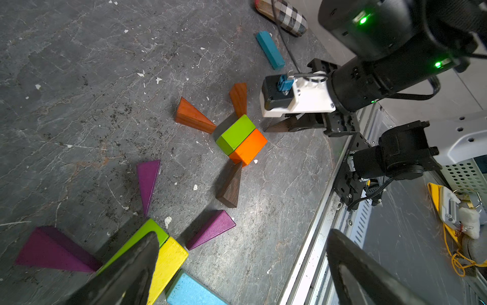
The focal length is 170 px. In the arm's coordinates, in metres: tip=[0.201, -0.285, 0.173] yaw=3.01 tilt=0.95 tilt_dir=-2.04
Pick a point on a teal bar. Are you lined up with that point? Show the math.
Teal bar: pixel (270, 50)
Where the gripper would land if it went straight down: (194, 232)
Error right in the picture: about 0.129 m
Error up in the picture: about 0.351 m
Picture right, in the arm's axes = (cos(yaw), sin(yaw)) = (cos(3.01), sin(3.01)) = (-0.991, 0.131)
Picture up, in the arm's axes = (-sin(yaw), cos(yaw)) = (-0.131, -0.991)
Move = error right * picture right + error up * picture up = 0.129 * (-0.991, 0.131) + 0.351 * (-0.131, -0.991) = (-0.174, -0.331) m
Goal = tip + move = (0.201, -0.285) + (-0.174, -0.331) = (0.027, -0.616) m
Distance to move = sqrt((-0.174)^2 + (-0.331)^2) = 0.374 m
Lined up (within 0.02 m)? 0.374 >= 0.02, so no
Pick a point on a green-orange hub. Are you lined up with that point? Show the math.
Green-orange hub: pixel (237, 133)
Where the gripper would land if it went straight down: (194, 232)
Error right in the picture: about 0.047 m
Error up in the picture: about 0.132 m
Picture right, in the arm's axes = (cos(yaw), sin(yaw)) = (cos(3.01), sin(3.01)) = (-0.991, 0.131)
Picture up, in the arm's axes = (-sin(yaw), cos(yaw)) = (-0.131, -0.991)
Move = error right * picture right + error up * picture up = 0.047 * (-0.991, 0.131) + 0.132 * (-0.131, -0.991) = (-0.064, -0.125) m
Goal = tip + move = (0.201, -0.285) + (-0.064, -0.125) = (0.137, -0.410) m
Distance to move = sqrt((-0.064)^2 + (-0.125)^2) = 0.140 m
Lined up (within 0.02 m)? 0.140 >= 0.02, so no
